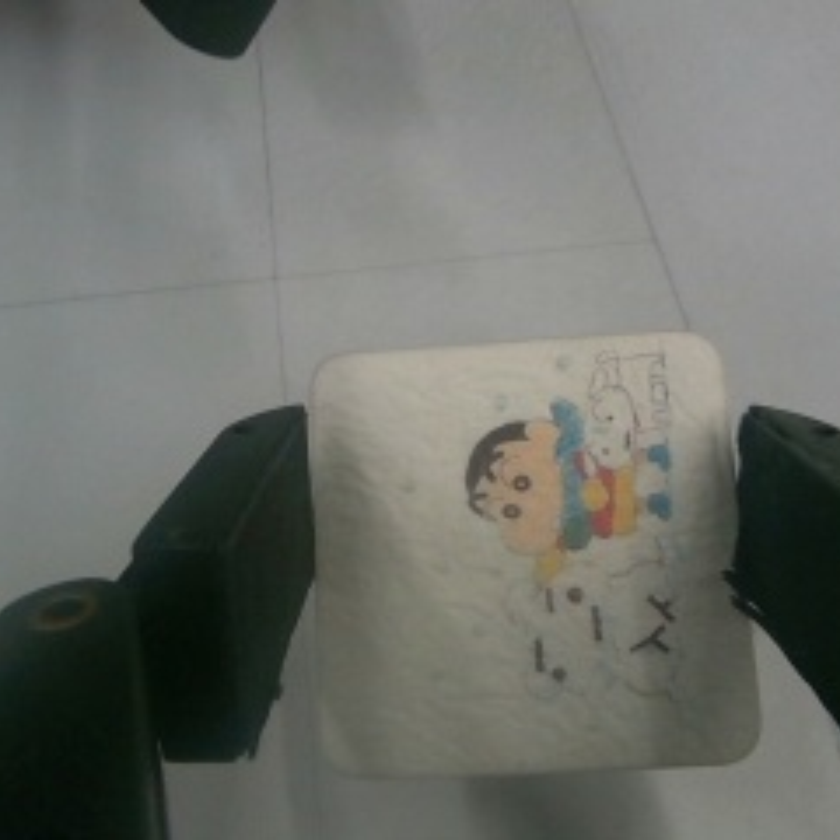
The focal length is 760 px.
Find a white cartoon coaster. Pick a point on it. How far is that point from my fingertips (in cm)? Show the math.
Where the fingertips would meet: pixel (517, 463), depth ≈ 11.2 cm
White cartoon coaster: pixel (537, 638), depth ≈ 8.3 cm
Ahead = object depth - fingertip depth = 8.3 - 11.2 = -2.9 cm
Right of the fingertips ≈ 0.0 cm
Down from the fingertips ≈ 1.8 cm
Distance = √(ahead² + right² + down²) = √((-2.9)² + 0.0² + 1.8²) = 3.4 cm
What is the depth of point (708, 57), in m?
0.218
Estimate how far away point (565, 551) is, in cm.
8.5
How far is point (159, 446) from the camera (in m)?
0.154
